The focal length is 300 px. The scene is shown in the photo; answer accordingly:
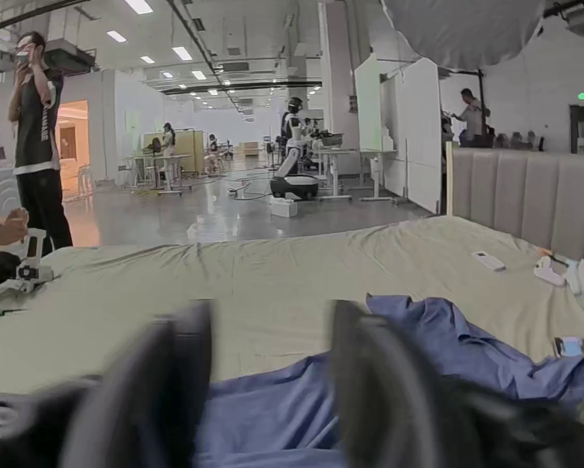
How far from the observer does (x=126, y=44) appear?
235.53 inches

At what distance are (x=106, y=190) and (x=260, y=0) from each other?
6240 mm

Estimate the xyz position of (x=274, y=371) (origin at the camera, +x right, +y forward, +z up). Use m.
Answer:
(-0.028, 0.536, -0.260)

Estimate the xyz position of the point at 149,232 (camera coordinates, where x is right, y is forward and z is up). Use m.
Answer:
(-1.622, 3.214, -0.029)

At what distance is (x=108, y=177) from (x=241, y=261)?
6848 mm

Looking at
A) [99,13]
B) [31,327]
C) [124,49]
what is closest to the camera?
[31,327]

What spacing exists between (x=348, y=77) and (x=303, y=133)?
261.0 centimetres

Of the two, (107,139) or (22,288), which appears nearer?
(22,288)

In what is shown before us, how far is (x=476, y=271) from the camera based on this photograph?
84.2 cm

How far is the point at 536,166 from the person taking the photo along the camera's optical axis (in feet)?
2.792

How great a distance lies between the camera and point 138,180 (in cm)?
631.9

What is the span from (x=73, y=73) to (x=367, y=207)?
742.3 cm

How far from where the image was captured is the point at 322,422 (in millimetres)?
412

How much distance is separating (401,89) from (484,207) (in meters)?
3.013

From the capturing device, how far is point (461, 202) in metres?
1.331

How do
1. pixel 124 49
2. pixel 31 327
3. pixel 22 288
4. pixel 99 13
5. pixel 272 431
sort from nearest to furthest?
1. pixel 272 431
2. pixel 31 327
3. pixel 22 288
4. pixel 99 13
5. pixel 124 49

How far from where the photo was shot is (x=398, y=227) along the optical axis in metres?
1.360

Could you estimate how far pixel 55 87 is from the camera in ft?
4.115

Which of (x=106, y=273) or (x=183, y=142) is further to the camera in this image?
(x=183, y=142)

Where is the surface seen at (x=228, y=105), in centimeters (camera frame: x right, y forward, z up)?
(-165.3, 718.0, 330.5)

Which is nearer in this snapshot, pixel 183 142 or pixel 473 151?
pixel 473 151

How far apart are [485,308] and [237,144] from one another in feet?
24.796

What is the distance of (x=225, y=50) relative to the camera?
7110 mm
